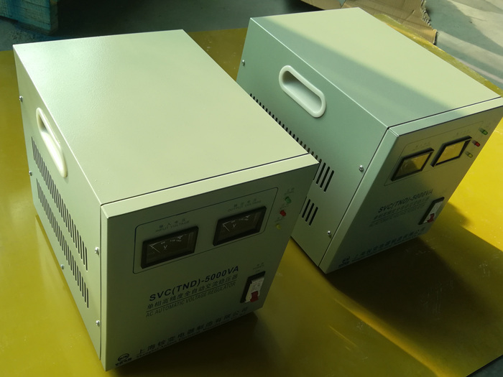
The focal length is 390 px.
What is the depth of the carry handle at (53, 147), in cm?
44.4
